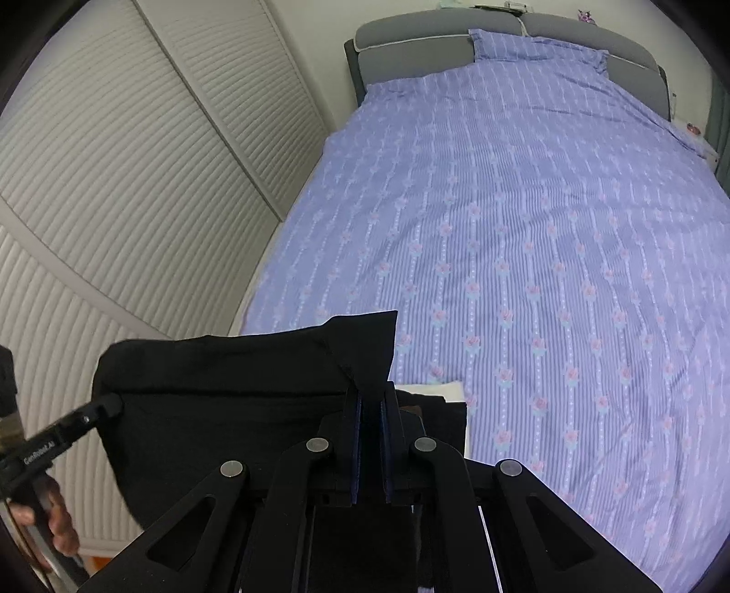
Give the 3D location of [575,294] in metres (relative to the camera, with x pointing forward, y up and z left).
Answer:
(0.340, 0.032, -0.314)

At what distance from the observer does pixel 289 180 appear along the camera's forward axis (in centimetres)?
143.2

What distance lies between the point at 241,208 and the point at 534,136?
1.212 m

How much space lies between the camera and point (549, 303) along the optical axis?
0.350 m

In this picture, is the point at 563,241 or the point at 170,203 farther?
the point at 170,203

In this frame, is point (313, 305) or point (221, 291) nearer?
point (313, 305)

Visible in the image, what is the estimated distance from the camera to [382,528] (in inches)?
4.16

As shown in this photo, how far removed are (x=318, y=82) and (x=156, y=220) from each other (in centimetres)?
144.9

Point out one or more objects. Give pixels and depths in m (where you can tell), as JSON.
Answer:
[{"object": "grey headboard", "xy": [410, 41]}, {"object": "bed", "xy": [547, 219], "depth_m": 0.411}]

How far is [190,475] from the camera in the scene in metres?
0.125

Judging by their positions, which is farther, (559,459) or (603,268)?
(603,268)

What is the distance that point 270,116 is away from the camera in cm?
117.7

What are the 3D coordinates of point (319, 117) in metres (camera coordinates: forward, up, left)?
(1.582, 1.380, 0.340)

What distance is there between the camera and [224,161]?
100.5 centimetres

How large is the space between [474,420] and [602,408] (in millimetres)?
186

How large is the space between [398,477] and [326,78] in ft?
6.847

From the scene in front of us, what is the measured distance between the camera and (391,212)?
535 millimetres

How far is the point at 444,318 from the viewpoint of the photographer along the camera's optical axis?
396mm
